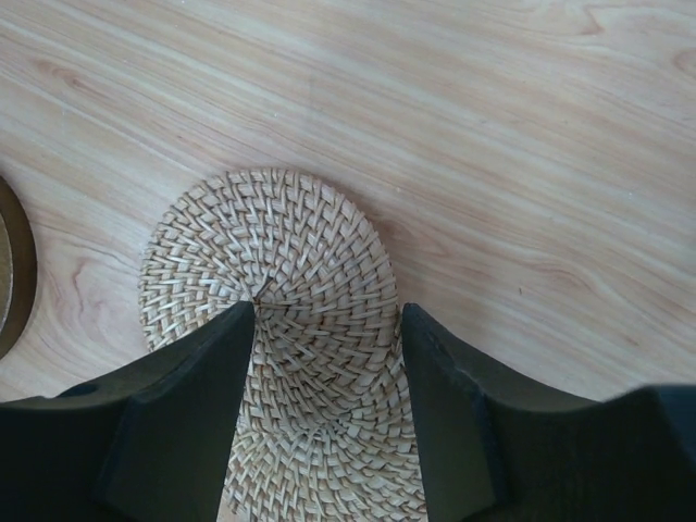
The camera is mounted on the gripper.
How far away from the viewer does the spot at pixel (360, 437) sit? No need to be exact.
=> 154 mm.
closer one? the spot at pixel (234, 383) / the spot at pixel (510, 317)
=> The spot at pixel (234, 383).
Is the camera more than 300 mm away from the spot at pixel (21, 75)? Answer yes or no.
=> No.
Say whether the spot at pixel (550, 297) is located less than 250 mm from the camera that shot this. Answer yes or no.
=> Yes.
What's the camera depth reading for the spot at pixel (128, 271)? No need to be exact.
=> 175 mm.
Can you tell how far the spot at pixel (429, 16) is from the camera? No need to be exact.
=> 150 mm.
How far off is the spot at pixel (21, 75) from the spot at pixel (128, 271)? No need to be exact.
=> 96 mm.
